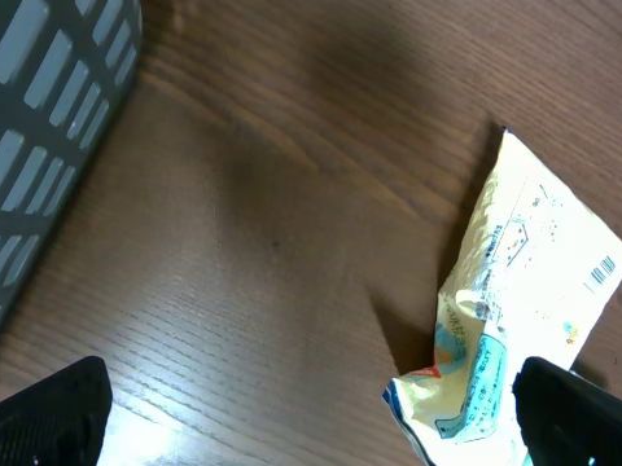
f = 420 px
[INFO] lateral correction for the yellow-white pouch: right
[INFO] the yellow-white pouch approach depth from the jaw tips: 14.4 cm
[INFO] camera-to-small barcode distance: 26.3 cm
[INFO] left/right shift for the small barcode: 18.7 cm to the right
